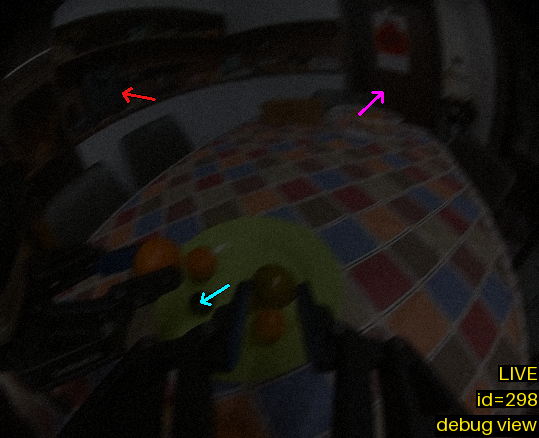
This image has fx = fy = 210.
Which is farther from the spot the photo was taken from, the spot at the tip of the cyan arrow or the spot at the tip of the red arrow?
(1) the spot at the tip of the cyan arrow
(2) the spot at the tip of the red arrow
(2)
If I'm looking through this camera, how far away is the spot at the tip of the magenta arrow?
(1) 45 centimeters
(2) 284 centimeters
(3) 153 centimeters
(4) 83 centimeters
(3)
